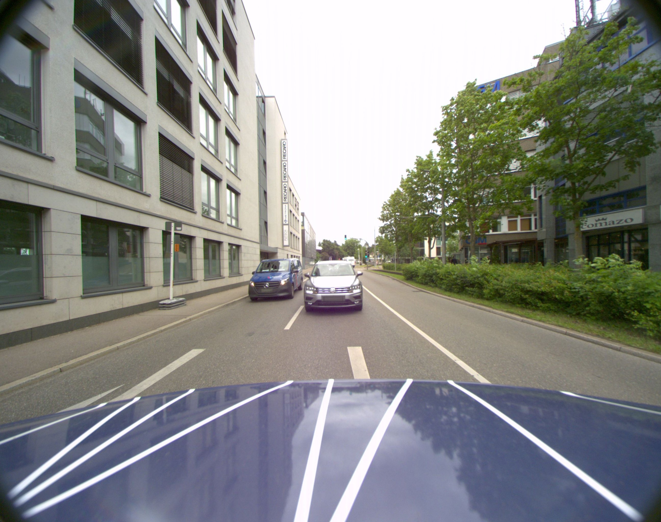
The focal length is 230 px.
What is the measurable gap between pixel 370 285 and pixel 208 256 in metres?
10.3

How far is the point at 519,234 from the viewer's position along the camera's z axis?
81.8 ft

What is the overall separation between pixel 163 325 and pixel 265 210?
71.2 ft

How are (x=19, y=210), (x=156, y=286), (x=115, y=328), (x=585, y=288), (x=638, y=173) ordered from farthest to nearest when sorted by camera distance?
(x=638, y=173) > (x=156, y=286) > (x=115, y=328) > (x=585, y=288) > (x=19, y=210)

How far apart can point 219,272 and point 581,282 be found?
47.0 feet

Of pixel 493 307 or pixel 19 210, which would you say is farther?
pixel 493 307

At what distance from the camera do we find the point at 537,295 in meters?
6.20

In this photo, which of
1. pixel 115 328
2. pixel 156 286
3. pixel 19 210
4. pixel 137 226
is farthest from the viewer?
pixel 156 286

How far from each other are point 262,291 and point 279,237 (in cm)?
1842

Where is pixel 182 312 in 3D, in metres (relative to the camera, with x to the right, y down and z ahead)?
(-5.17, 1.70, 8.03)

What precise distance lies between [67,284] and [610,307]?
1197cm

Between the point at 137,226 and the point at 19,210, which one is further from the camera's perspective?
the point at 137,226

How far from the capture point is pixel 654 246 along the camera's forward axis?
11058mm

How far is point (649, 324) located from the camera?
4.09 m

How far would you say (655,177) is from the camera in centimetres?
1098

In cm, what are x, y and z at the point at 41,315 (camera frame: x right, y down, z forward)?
(-611, 109, 489)

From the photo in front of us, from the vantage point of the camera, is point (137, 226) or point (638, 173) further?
point (638, 173)

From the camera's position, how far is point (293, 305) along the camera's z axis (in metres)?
9.30

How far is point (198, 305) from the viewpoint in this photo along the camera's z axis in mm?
9379

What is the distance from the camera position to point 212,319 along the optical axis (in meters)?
7.47

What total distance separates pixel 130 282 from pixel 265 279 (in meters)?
4.38

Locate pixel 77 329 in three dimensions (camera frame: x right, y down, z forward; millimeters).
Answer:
(-6056, 1571, 5520)

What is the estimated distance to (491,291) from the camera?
802 centimetres
